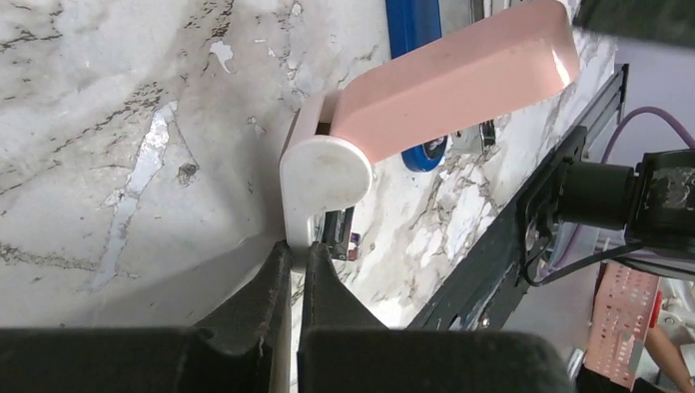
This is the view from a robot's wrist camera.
Which object, the spot at pixel x=459, y=47 or the spot at pixel x=677, y=153, has more distance to the camera?
A) the spot at pixel x=459, y=47
B) the spot at pixel x=677, y=153
B)
Which object, the spot at pixel x=9, y=22 or the spot at pixel x=179, y=171, has more distance to the camera?
A) the spot at pixel x=179, y=171
B) the spot at pixel x=9, y=22
A)
Can you tell how far the spot at pixel x=69, y=250 is from the camera?
A) 185 millimeters
B) 57 millimeters
C) 103 millimeters
C)
How far away does the spot at pixel x=128, y=316 sit from the point where this was shot?
A) 568 millimeters
B) 118 millimeters
C) 1245 millimeters
D) 259 millimeters
B)
